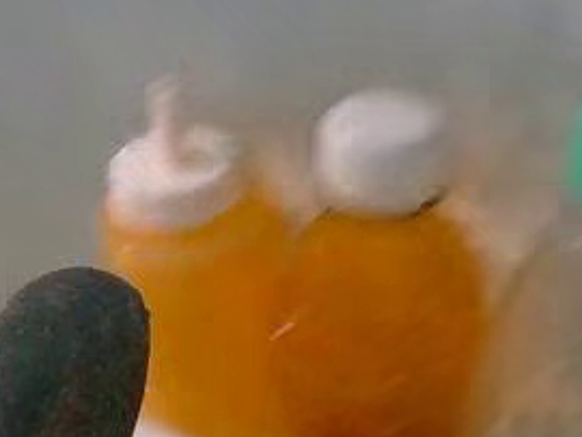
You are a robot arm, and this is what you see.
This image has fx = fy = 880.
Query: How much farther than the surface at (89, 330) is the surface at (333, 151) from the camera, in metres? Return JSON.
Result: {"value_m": 0.113}
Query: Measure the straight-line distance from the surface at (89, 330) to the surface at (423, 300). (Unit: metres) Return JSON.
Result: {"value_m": 0.127}
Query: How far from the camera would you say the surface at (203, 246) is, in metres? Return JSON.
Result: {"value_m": 0.234}
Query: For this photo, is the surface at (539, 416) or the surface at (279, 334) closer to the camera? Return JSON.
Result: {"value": "surface at (539, 416)"}
